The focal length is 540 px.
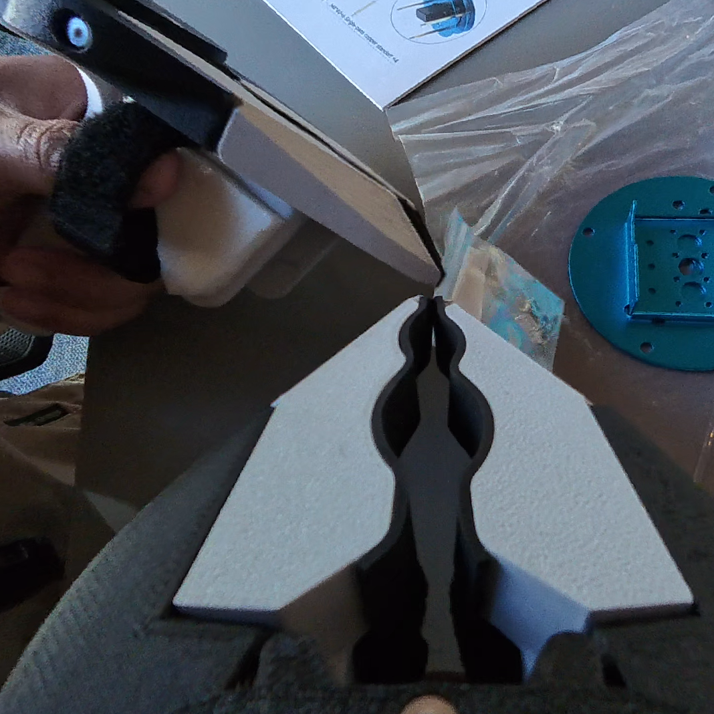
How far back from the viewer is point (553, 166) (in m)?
0.21

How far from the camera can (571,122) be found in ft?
0.69

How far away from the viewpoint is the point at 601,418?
88 millimetres

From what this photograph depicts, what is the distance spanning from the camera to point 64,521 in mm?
211

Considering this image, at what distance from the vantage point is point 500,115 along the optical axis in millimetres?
223

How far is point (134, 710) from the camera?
0.06 metres

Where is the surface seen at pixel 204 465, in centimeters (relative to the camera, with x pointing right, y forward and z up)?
(-2.2, 8.9, -1.7)

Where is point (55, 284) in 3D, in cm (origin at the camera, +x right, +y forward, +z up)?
(-9.6, 19.7, 2.4)

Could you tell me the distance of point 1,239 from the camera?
200mm

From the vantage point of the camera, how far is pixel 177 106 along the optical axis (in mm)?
140

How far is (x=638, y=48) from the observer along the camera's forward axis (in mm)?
209
